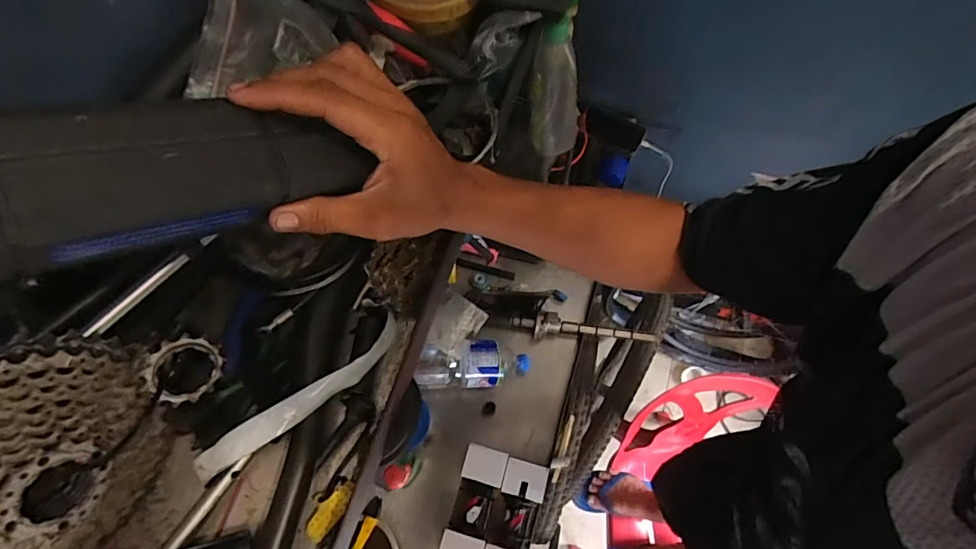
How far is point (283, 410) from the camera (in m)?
0.342
